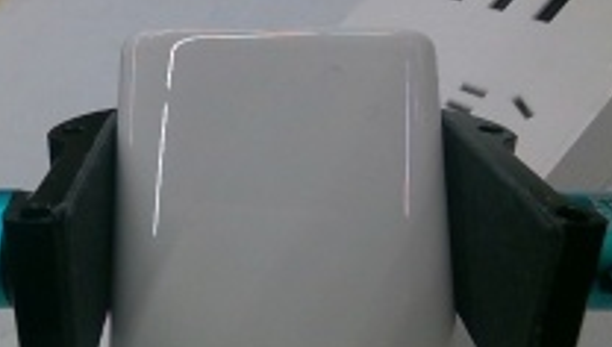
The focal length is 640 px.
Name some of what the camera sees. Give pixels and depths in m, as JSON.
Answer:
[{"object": "white power strip", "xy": [566, 22], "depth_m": 0.178}, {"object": "white plug adapter", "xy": [280, 210], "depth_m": 0.081}]

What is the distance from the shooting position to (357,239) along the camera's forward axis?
3.21 inches

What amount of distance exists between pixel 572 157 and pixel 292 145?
100mm

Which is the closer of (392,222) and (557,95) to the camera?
(392,222)

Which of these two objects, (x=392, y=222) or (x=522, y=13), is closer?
(x=392, y=222)

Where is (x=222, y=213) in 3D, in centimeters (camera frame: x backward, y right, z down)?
(-8.0, -1.1, 0.5)

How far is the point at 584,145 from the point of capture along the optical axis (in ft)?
0.527

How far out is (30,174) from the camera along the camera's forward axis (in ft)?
0.925

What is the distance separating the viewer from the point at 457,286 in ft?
0.293

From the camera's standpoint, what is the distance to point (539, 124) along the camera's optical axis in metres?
0.163

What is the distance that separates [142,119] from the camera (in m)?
0.082

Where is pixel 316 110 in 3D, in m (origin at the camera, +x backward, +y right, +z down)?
(-0.082, 0.001, -0.008)

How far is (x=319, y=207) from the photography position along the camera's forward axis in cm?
8.1

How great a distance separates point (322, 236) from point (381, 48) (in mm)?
26

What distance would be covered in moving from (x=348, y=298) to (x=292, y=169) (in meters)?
0.018

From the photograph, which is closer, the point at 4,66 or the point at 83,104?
the point at 83,104

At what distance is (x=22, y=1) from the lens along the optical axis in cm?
39.7
